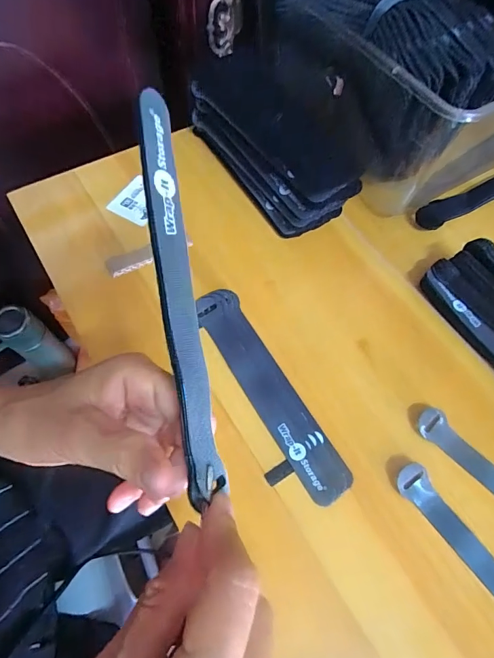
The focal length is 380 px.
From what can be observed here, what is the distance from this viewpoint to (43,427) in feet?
0.604

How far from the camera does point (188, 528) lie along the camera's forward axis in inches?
6.58

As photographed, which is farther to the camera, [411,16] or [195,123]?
[195,123]

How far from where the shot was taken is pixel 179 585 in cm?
14.8

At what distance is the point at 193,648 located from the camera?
119 mm

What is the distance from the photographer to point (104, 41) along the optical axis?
481 mm

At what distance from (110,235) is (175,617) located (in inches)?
18.47

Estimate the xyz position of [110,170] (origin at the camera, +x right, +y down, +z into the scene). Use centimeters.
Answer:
(-16.2, -18.8, 45.7)

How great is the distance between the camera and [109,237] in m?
0.519

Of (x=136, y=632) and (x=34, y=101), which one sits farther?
(x=34, y=101)

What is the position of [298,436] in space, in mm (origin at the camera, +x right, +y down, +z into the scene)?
(42, 87, 311)

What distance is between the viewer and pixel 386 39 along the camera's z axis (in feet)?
1.124

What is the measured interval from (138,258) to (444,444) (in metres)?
0.321

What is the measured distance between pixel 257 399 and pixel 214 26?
465 mm

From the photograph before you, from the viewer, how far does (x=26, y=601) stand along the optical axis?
0.295 m

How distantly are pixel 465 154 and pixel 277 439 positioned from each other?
416 millimetres

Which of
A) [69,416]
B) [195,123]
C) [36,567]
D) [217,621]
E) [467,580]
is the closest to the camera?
[217,621]

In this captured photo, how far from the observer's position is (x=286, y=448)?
30.8 centimetres

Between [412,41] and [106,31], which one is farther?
[106,31]

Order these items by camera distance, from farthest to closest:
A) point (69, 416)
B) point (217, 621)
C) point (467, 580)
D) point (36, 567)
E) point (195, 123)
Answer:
point (195, 123)
point (36, 567)
point (467, 580)
point (69, 416)
point (217, 621)

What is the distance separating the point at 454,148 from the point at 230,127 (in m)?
0.267

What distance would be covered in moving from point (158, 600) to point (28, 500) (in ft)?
0.806

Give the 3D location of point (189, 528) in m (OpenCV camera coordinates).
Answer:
(-0.025, 0.087, 0.167)
